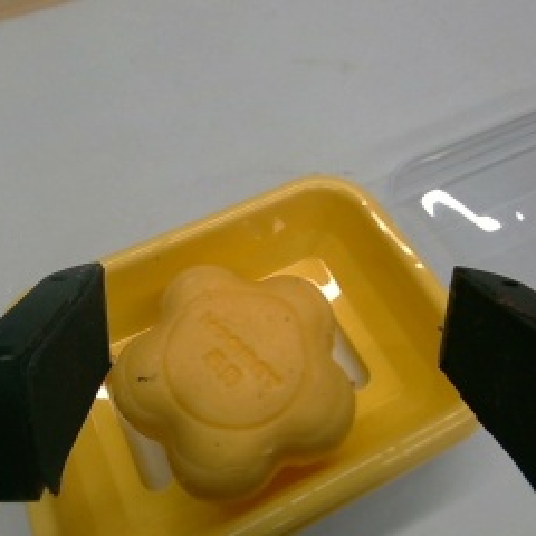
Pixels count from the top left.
Before the grasp: does the flower-shaped yellow soap seen at (228, 383) fit within a 3.5 cm grip aperture?
a. No
b. Yes
a. No
the yellow soap dish seen at (311, 231) vs the flower-shaped yellow soap seen at (228, 383), which is further away
a. the flower-shaped yellow soap
b. the yellow soap dish
b. the yellow soap dish
